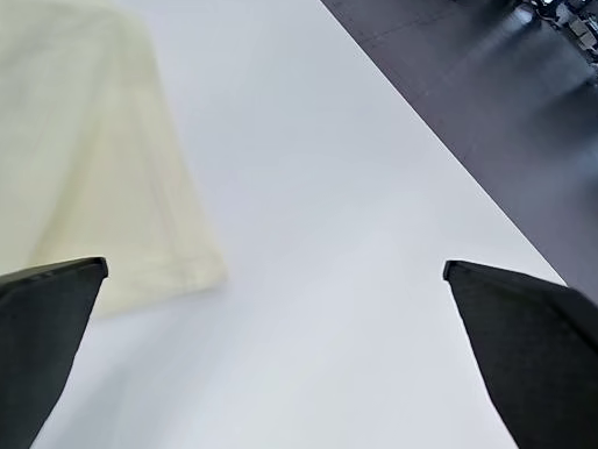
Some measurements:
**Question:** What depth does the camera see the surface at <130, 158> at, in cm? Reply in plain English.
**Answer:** Looking through the camera, the surface at <130, 158> is about 16.5 cm away.

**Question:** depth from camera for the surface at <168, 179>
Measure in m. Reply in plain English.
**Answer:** Seen from the camera, the surface at <168, 179> lies at a depth of 0.171 m.

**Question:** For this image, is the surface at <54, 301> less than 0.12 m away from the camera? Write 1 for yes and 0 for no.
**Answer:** 1

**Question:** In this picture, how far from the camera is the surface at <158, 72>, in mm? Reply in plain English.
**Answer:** The surface at <158, 72> is at a depth of 202 mm.

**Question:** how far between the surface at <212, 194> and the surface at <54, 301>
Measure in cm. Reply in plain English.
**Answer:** The distance from the surface at <212, 194> to the surface at <54, 301> is 11.5 cm.

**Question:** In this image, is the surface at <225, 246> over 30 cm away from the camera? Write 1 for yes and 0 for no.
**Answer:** 0

